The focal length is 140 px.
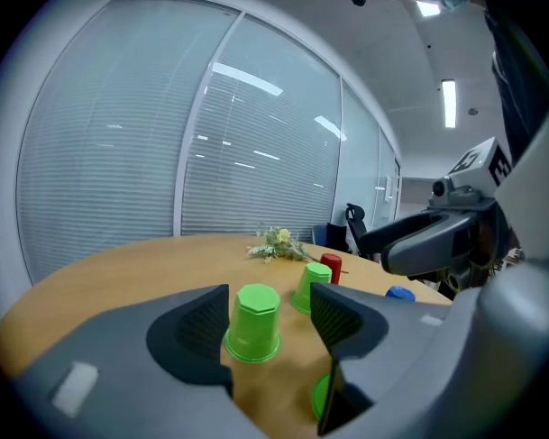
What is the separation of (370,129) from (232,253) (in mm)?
2178

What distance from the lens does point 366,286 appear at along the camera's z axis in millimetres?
306

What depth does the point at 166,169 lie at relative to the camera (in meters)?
0.47

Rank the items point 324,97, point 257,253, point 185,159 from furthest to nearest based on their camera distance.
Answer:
1. point 324,97
2. point 185,159
3. point 257,253

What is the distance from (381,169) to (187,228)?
249.7 cm

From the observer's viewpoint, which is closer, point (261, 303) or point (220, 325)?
point (220, 325)

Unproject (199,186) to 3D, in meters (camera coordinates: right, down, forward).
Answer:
(-0.342, -0.154, 0.570)

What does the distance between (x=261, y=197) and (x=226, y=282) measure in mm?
545

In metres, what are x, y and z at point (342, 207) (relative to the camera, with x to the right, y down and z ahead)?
(0.625, -0.110, 1.179)

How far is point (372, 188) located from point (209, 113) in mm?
1934

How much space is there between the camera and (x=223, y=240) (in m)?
0.56

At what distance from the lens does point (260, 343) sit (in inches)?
4.54

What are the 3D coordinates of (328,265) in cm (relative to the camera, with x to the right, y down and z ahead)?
(12.1, 10.3, 28.3)

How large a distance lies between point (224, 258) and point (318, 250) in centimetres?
42.1

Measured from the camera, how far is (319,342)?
0.14 m

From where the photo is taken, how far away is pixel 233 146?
0.62 meters

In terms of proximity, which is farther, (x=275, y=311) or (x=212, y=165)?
(x=212, y=165)

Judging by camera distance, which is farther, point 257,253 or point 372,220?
point 372,220

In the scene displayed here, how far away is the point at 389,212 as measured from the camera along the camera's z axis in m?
2.30

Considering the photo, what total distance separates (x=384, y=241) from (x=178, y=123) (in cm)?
78.6

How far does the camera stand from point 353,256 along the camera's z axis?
55.7cm

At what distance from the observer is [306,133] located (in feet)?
2.74

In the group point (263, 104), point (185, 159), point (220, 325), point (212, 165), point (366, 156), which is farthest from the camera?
point (366, 156)
